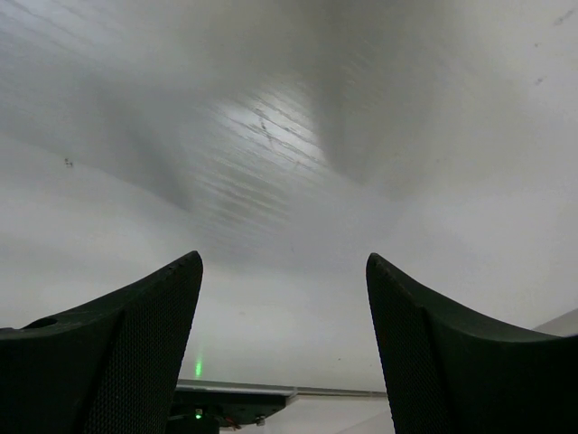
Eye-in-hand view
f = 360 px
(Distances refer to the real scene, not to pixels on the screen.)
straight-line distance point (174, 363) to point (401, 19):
0.132 m.
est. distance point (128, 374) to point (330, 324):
0.196 m.
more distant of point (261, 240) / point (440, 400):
Point (261, 240).
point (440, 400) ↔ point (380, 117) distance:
0.097 m.
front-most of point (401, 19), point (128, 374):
Point (128, 374).
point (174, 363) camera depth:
0.116 m.
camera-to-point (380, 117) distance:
0.134 m.
